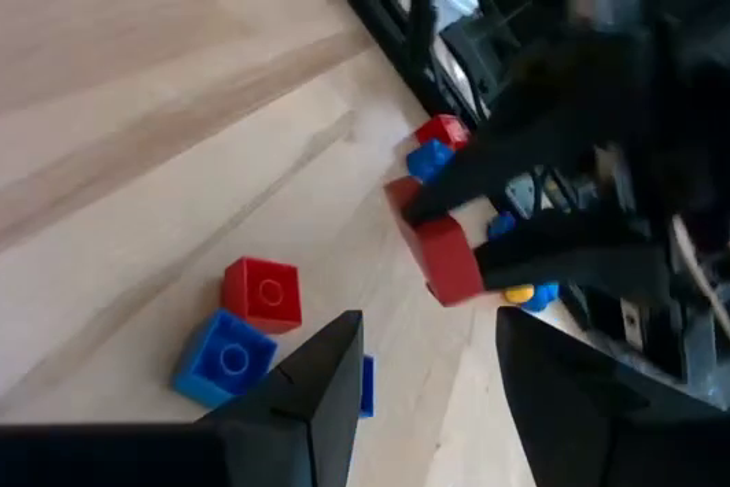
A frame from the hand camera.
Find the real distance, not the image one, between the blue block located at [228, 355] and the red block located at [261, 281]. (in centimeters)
3.9cm or so.
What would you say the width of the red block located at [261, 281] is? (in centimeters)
Around 3.7cm, I'd say.
